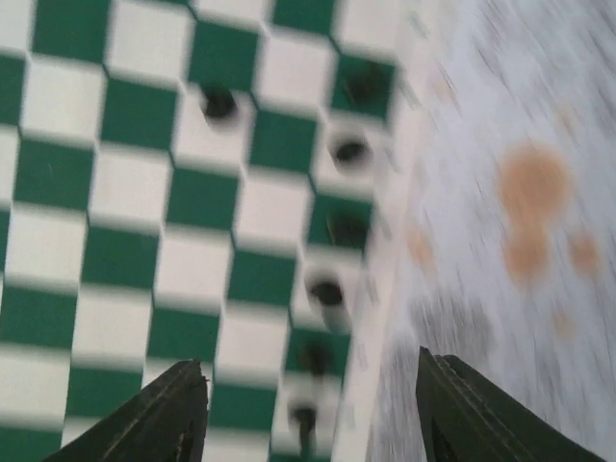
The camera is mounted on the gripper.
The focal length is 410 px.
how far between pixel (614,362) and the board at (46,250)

33.9 cm

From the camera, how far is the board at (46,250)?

20.9 cm

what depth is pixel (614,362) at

25.8 cm

